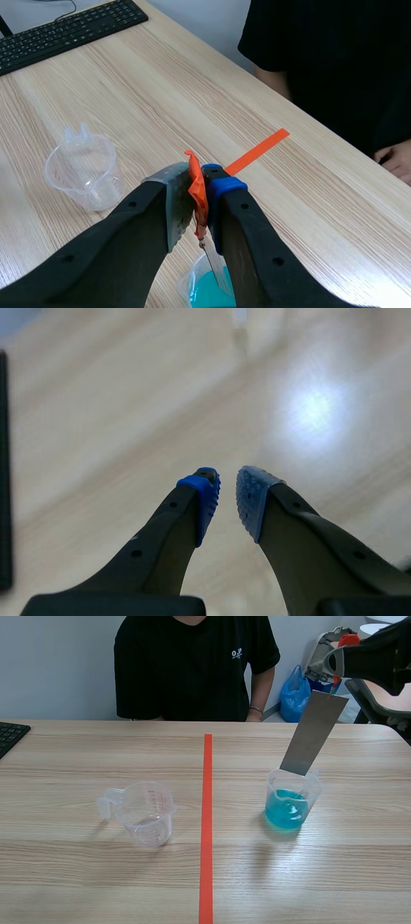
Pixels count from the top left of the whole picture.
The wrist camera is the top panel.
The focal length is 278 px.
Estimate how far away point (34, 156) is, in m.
0.485
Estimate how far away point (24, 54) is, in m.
0.626
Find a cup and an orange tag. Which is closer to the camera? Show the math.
Cup: pixel (85, 168), depth ≈ 46.9 cm
Orange tag: pixel (197, 188), depth ≈ 11.0 cm
Compare the depths: 11.0 < 46.9
Answer: orange tag
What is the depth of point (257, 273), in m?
0.063
